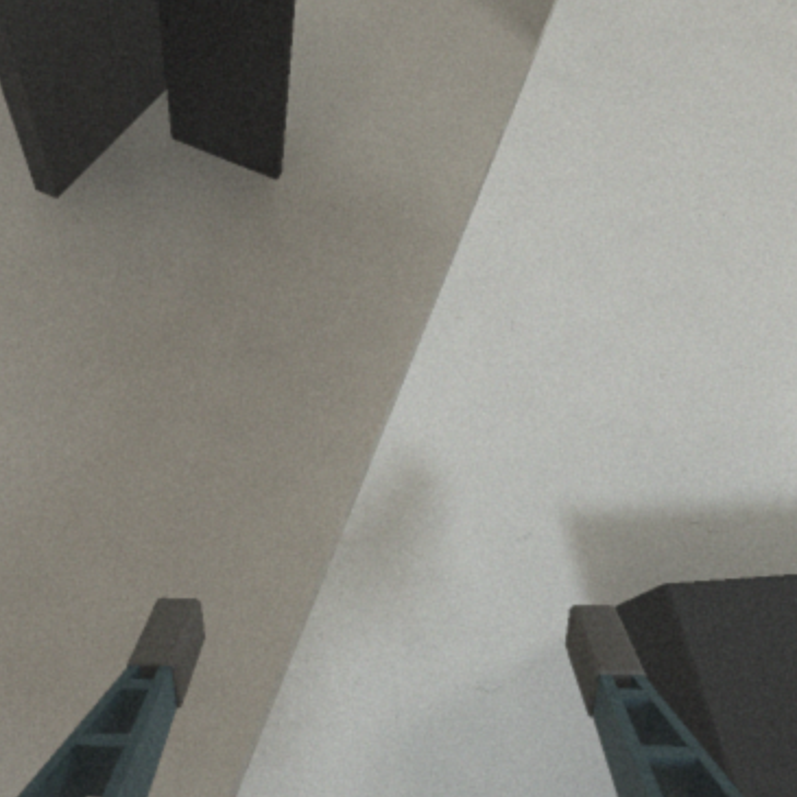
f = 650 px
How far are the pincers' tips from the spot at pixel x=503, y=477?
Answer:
Around 0.099m, I'd say.
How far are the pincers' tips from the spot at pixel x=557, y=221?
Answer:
Around 0.222m, I'd say.
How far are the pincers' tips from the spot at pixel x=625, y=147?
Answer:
Around 0.299m, I'd say.
